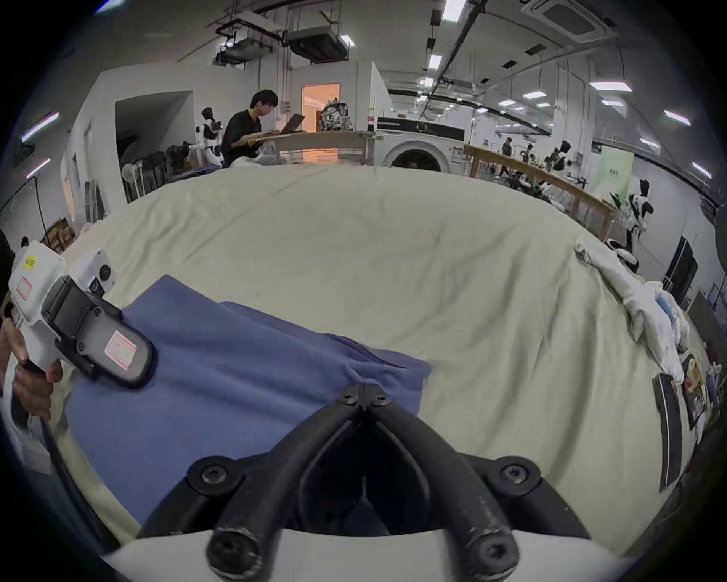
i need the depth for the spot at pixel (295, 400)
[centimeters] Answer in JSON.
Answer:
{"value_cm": 12.1}
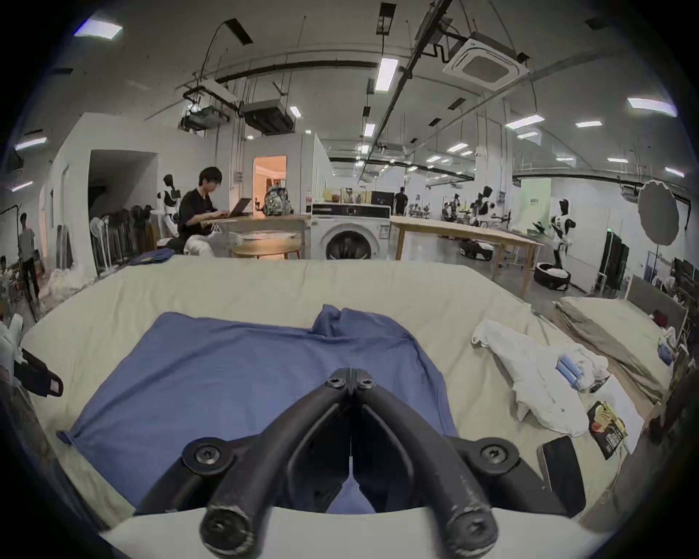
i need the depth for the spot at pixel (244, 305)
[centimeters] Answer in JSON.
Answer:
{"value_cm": 54.5}
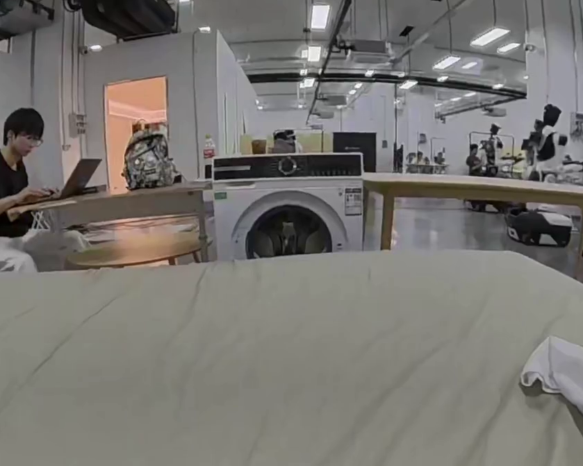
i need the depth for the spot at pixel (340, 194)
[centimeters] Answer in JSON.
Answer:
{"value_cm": 154.8}
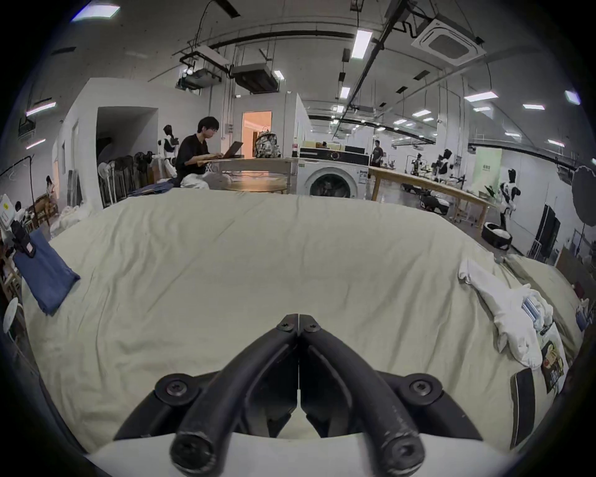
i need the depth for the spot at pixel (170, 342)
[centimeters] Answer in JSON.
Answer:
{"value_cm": 18.2}
